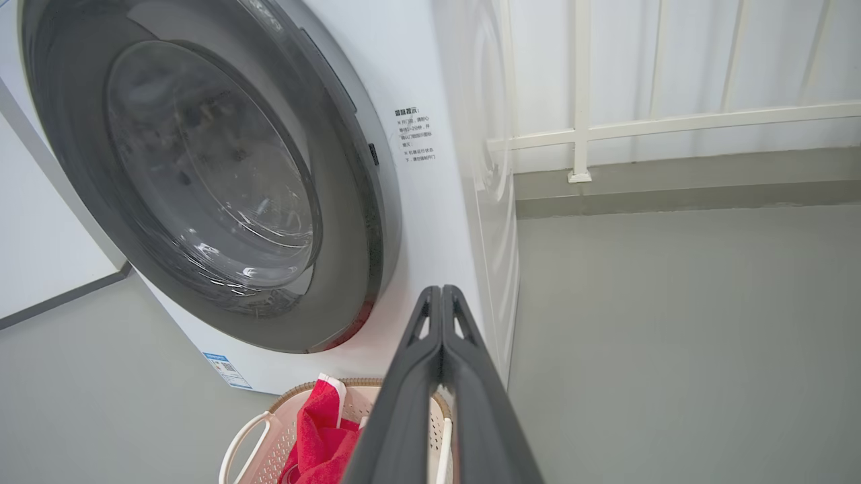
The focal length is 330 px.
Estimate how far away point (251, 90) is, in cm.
30.9
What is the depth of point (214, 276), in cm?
50.6
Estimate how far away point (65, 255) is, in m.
1.446
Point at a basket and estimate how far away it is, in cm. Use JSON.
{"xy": [267, 459], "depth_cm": 50.8}
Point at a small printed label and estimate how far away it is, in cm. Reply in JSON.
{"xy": [414, 122], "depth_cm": 30.4}
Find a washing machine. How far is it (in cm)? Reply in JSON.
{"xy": [318, 99], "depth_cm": 27.3}
